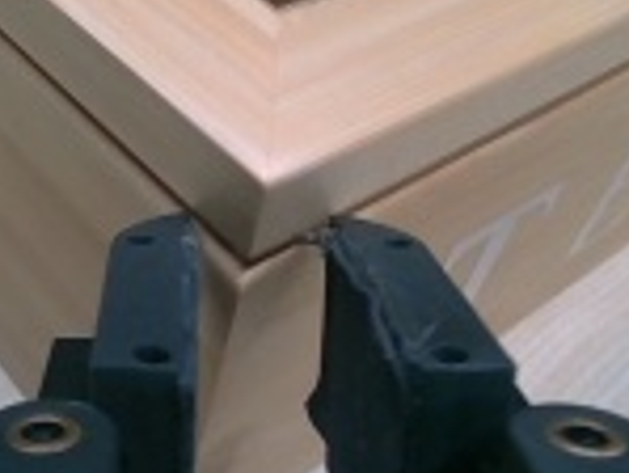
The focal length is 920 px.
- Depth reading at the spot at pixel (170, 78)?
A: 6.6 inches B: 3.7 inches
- B: 3.7 inches
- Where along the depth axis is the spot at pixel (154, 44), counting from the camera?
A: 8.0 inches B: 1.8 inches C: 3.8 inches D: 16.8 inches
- C: 3.8 inches
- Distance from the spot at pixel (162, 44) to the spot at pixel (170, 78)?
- 0.2 inches
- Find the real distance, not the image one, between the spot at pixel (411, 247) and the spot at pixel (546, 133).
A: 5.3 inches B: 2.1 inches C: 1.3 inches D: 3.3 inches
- B: 2.1 inches
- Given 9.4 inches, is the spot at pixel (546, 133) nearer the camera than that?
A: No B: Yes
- B: Yes
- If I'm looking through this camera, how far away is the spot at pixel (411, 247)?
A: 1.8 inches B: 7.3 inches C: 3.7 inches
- C: 3.7 inches
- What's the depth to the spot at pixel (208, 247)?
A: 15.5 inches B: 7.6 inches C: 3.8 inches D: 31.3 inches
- C: 3.8 inches
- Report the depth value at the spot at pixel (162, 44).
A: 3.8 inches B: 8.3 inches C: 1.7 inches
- A: 3.8 inches
